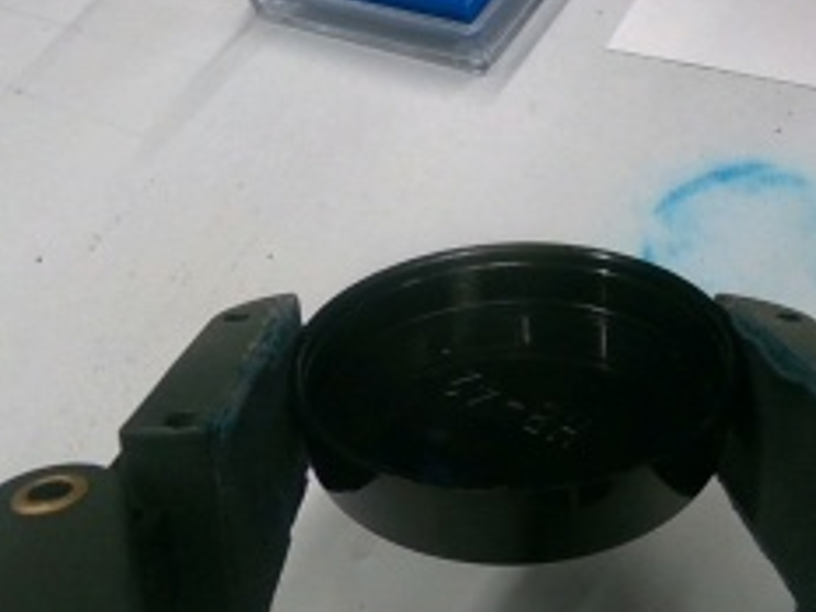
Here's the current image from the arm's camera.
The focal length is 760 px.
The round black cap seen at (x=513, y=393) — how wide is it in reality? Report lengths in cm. 4.8
